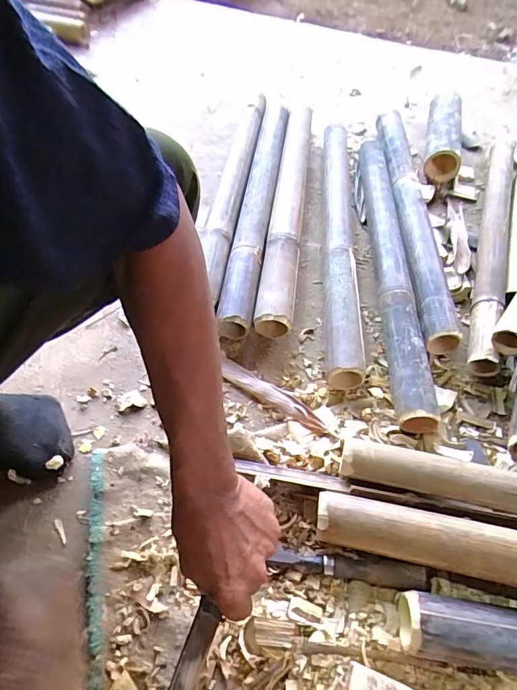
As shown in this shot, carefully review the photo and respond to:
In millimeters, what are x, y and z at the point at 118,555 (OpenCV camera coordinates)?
(-160, 239, 486)

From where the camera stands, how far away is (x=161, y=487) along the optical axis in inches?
21.04

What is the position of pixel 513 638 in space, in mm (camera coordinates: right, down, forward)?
(244, 280, 409)

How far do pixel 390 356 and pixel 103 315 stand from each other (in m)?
0.44

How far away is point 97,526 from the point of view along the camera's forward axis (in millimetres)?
501

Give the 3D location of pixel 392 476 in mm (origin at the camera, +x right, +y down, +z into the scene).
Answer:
(155, 152, 493)

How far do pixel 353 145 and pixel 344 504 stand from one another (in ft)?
2.75

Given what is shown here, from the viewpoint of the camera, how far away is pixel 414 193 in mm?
785

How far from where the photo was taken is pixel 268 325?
63.1 centimetres

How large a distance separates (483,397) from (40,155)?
61.7 centimetres

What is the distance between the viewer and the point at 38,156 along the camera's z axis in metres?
0.21

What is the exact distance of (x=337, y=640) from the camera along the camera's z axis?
44.1 cm

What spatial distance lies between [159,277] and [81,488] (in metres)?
0.34

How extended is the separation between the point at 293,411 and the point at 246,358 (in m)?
0.12

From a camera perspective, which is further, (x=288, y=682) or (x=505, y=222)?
(x=505, y=222)

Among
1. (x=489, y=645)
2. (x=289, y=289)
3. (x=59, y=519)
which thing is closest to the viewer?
(x=489, y=645)

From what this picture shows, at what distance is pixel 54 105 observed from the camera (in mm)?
216

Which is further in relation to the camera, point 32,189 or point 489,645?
point 489,645

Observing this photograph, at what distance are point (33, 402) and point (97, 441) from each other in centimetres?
10.0

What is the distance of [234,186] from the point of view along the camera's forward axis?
2.581ft

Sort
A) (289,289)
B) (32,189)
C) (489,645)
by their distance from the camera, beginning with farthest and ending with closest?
1. (289,289)
2. (489,645)
3. (32,189)

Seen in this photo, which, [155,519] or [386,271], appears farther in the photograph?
[386,271]

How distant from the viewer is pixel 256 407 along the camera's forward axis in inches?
23.79
